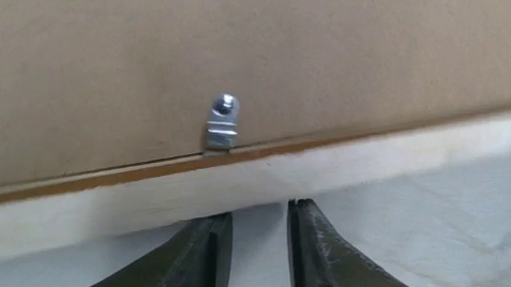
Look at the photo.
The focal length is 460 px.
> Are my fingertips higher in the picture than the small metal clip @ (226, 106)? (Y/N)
N
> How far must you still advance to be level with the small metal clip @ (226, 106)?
1.7 centimetres
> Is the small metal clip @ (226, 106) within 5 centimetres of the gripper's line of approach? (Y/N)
Y
